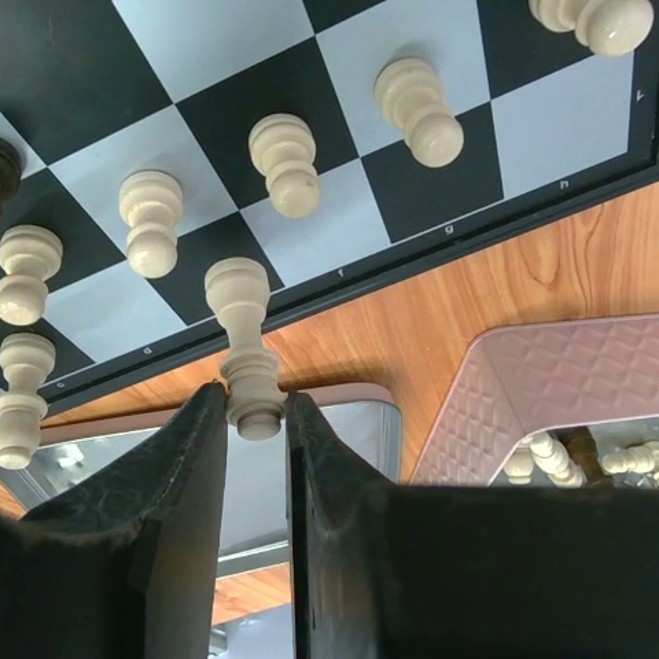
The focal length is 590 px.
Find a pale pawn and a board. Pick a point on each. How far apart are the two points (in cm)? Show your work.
Pale pawn: at (148, 192), depth ≈ 14.7 cm
Board: at (128, 85), depth ≈ 13.3 cm
Difference in the image plane ≈ 2.1 cm
Depth difference = 14.7 - 13.3 = 1.4 cm
Straight-line distance = sqrt(difference in the image plane^2 + depth difference^2) = sqrt(2.1^2 + 1.4^2) = 2.5 cm
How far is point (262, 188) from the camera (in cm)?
15.9
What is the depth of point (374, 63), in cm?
13.7
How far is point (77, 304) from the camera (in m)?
0.181
